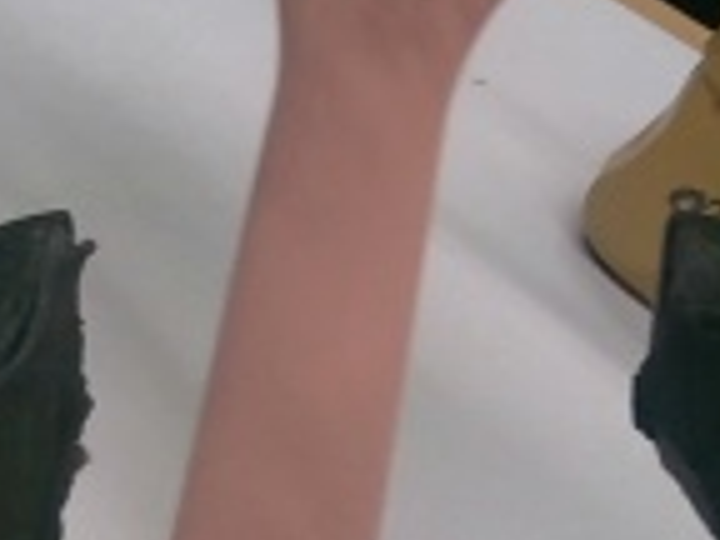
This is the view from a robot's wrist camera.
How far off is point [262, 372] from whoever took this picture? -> About 0.137 metres.
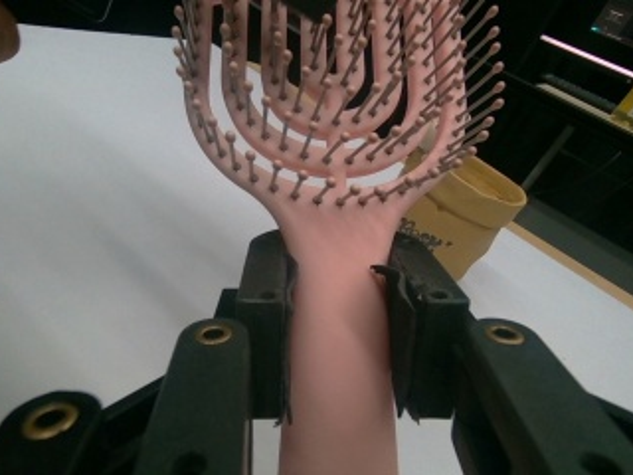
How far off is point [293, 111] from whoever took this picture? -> About 0.092 metres.
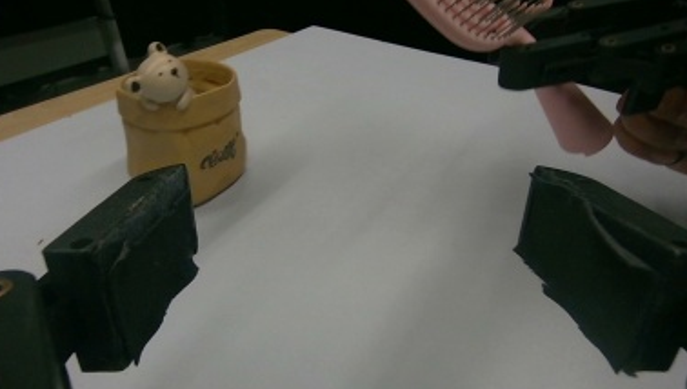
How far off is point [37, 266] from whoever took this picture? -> About 0.223 metres.
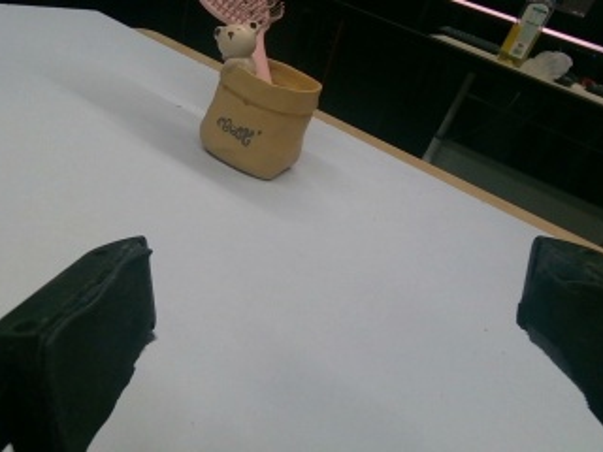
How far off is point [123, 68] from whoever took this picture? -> About 0.445 metres.
